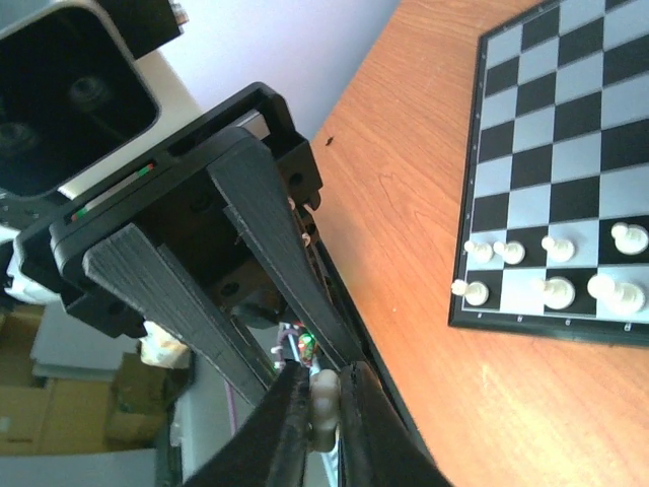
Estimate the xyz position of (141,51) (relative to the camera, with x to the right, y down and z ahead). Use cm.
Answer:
(-4.4, -4.6, 9.4)

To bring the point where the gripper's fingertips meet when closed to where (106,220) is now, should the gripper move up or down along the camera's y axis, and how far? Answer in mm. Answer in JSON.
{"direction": "up", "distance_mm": 39}

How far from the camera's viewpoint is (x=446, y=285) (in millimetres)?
355

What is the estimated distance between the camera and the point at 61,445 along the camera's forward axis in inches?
66.78

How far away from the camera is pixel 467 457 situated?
29.4 cm

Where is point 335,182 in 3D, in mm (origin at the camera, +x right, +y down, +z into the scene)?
(16, -83, 555)

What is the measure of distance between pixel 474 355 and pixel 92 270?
0.288 meters

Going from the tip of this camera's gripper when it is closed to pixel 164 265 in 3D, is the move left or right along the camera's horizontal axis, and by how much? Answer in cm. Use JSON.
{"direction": "left", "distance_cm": 4.6}

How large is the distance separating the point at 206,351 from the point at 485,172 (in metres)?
0.298

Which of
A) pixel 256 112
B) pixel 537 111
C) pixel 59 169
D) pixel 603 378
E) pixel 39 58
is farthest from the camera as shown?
pixel 537 111

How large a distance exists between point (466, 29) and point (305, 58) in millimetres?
265

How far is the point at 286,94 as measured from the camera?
0.632 m

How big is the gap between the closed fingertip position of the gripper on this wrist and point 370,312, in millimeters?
336

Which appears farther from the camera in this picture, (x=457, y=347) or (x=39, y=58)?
(x=457, y=347)

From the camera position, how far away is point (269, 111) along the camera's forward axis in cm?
14.2

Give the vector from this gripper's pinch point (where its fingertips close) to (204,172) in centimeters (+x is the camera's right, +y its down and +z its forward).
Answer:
(-3.8, -5.4, 2.6)

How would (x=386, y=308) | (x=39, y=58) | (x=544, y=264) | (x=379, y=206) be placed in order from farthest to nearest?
(x=379, y=206) → (x=386, y=308) → (x=544, y=264) → (x=39, y=58)

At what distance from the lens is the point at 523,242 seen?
289mm

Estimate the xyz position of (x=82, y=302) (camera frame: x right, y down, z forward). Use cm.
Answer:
(-8.1, 2.1, 13.2)

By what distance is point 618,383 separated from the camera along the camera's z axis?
235mm

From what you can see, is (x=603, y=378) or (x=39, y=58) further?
(x=603, y=378)

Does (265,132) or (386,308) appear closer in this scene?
(265,132)

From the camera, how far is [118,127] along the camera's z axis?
9.8 centimetres

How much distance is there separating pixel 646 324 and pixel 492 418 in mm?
122

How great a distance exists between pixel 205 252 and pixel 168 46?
1.676 feet

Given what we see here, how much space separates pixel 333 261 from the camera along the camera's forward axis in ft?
1.661
